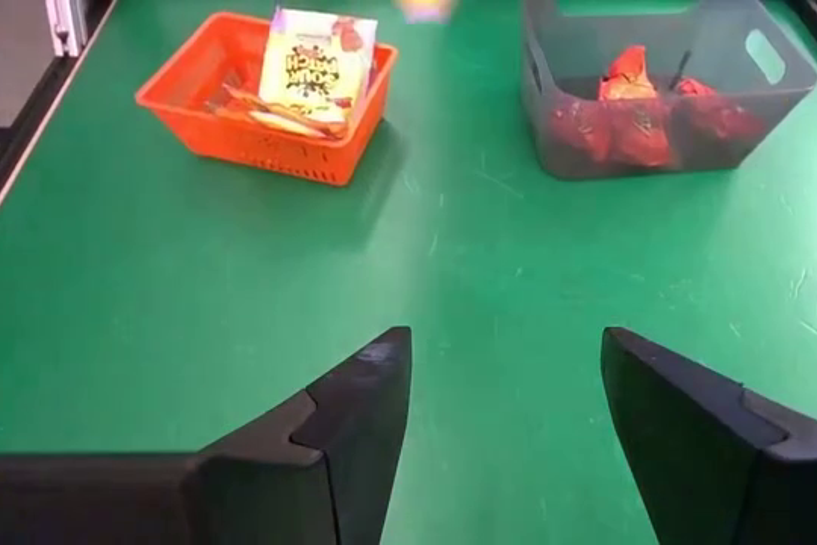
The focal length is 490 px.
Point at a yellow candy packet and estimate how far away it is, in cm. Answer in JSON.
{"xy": [318, 55], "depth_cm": 34.3}
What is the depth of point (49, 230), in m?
0.334
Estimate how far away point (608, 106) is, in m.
0.325
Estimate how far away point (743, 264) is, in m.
0.352
